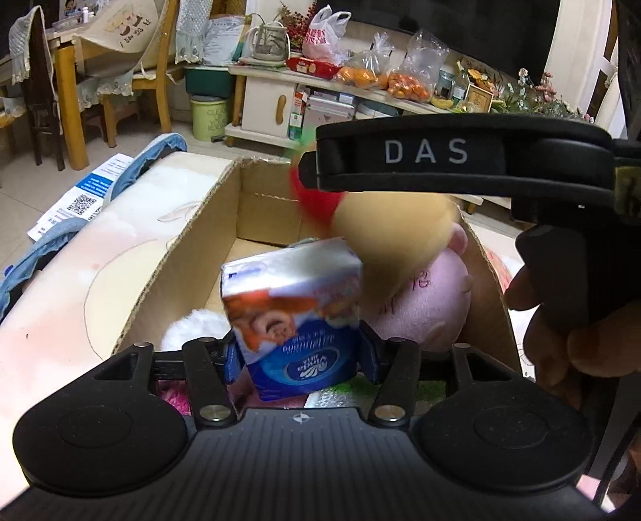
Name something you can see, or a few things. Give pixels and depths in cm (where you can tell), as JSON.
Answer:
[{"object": "tissue pack", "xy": [295, 309], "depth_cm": 10.6}, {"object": "plush toy", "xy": [385, 237]}]

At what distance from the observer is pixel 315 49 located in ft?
3.328

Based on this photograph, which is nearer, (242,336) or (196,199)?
(242,336)

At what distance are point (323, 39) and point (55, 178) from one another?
138.5cm

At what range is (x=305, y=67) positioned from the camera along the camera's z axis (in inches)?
42.15

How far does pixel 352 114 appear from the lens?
3.688ft

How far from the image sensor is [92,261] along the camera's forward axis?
0.285 metres

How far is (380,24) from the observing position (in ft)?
3.329

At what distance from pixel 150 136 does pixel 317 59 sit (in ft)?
3.213

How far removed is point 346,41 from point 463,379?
1.431 meters

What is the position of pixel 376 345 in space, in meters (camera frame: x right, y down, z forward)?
(0.027, 0.033, 0.108)

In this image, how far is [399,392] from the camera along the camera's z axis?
0.226ft

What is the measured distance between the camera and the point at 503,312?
6.74 inches

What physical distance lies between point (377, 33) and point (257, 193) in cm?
125.7

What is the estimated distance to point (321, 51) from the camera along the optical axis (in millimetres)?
1014

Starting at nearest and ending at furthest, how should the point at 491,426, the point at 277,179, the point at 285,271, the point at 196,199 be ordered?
1. the point at 491,426
2. the point at 285,271
3. the point at 277,179
4. the point at 196,199

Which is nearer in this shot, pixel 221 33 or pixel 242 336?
pixel 242 336

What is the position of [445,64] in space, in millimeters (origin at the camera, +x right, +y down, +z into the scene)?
(660, -903, 1083)
